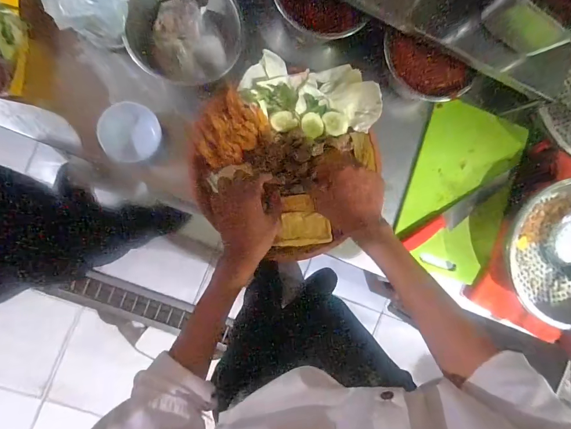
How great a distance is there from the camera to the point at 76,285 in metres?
1.355

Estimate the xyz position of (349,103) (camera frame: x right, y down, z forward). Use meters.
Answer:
(0.108, -0.188, 0.567)

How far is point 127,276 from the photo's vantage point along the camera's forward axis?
138.4 centimetres

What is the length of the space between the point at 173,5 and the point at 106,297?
1.238 m

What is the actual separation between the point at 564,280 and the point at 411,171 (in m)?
0.362

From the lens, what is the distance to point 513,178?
0.644 metres

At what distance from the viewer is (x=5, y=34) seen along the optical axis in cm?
48.9

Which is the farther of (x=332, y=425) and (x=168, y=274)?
(x=168, y=274)

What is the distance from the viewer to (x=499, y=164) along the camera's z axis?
0.636 metres

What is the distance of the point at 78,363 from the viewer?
1.388 m

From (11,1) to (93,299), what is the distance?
46.58 inches

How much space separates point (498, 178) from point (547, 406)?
45.5 cm

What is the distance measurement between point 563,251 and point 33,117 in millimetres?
979

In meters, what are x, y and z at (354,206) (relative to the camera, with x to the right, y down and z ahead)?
(0.092, -0.011, 0.445)

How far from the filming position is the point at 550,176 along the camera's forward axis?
0.618 m

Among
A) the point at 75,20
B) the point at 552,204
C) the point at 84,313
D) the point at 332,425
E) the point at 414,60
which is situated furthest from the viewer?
the point at 84,313

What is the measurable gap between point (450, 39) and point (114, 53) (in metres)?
0.556

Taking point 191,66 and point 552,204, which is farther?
point 552,204

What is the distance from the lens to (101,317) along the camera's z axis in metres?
1.414

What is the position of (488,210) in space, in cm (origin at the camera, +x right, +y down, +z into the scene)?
(39.6, -0.7, 64.8)

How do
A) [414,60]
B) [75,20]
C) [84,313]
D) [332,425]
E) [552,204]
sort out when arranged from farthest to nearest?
[84,313] → [552,204] → [414,60] → [75,20] → [332,425]

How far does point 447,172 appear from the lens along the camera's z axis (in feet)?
2.064

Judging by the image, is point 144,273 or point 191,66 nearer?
point 191,66
